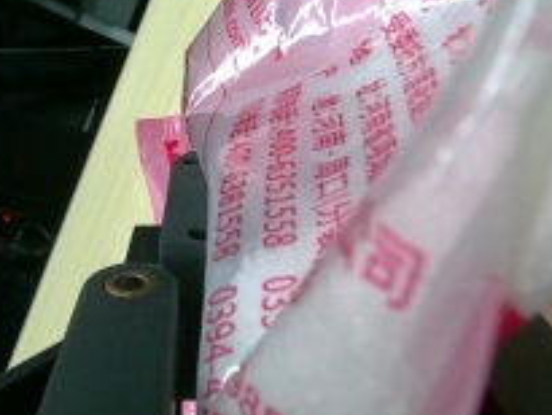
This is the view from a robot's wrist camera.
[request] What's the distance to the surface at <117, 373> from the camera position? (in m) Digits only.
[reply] 0.062
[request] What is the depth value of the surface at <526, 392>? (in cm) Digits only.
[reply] 6.3
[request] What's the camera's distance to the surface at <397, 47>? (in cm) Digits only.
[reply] 8.9
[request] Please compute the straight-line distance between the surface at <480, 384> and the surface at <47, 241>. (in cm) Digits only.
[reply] 188.9
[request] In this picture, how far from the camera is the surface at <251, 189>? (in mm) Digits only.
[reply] 92
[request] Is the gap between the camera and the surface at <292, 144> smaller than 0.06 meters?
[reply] No
